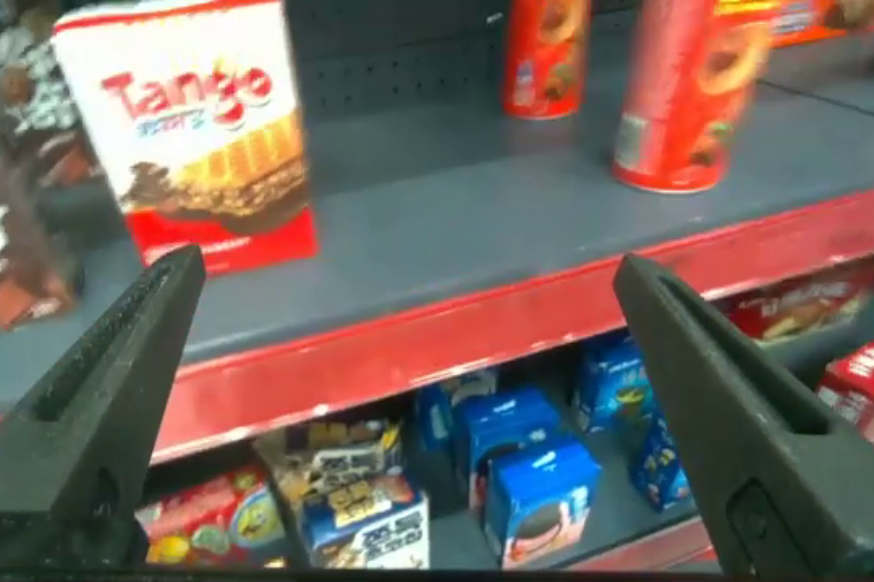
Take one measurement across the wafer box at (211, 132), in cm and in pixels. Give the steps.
True size ≈ 9.9 cm
Edge pixels: (94, 149), (301, 119)
Apparent size = √((301 - 94)² + (149 - 119)²) = 209 px
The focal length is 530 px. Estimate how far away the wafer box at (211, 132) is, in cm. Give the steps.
Depth = focal length × true size / apparent size = 530 × 9.9 / 209 = 25.1 cm
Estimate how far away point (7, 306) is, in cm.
27.3
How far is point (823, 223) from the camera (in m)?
0.340
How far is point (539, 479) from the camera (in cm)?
50.5
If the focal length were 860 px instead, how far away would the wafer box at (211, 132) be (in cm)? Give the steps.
Depth = focal length × true size / apparent size = 860 × 9.9 / 209 = 40.7 cm
